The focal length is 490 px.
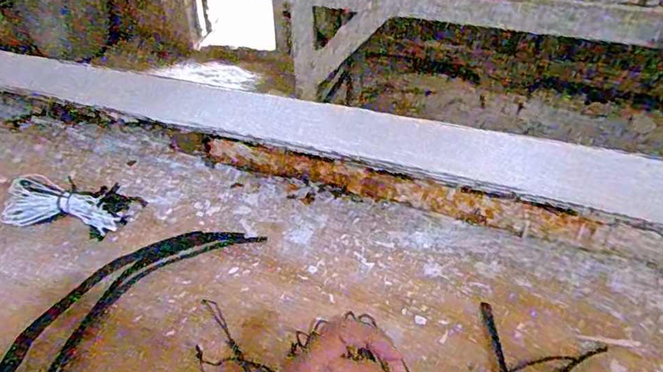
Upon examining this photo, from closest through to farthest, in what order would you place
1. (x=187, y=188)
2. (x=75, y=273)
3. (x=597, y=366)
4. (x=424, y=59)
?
(x=597, y=366) → (x=75, y=273) → (x=187, y=188) → (x=424, y=59)

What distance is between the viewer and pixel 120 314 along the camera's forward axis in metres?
0.480

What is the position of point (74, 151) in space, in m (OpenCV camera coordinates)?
(-0.396, -0.054, 0.715)

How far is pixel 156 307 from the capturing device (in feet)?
1.605

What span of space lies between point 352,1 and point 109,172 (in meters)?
1.047

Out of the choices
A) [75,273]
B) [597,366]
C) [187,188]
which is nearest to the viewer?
[597,366]

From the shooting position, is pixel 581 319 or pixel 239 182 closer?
pixel 581 319

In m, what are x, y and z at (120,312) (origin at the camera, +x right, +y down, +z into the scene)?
(-0.213, 0.128, 0.481)

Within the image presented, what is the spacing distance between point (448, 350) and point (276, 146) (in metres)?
0.311

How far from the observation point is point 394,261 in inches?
21.62

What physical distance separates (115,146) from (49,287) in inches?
10.65

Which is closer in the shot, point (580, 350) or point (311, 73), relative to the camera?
point (580, 350)

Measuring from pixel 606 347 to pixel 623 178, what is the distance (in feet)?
0.626

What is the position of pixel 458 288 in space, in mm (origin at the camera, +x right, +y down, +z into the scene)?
(127, 104, 523)

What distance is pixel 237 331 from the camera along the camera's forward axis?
18.57 inches

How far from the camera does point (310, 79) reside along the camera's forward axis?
165.5 cm

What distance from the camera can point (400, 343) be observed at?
0.470 m

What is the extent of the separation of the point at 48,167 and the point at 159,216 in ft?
0.731

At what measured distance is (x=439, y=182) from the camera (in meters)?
0.579

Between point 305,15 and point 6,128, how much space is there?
1.025 metres

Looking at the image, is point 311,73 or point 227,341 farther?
point 311,73

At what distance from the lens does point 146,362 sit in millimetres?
445

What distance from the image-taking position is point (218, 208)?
610 millimetres
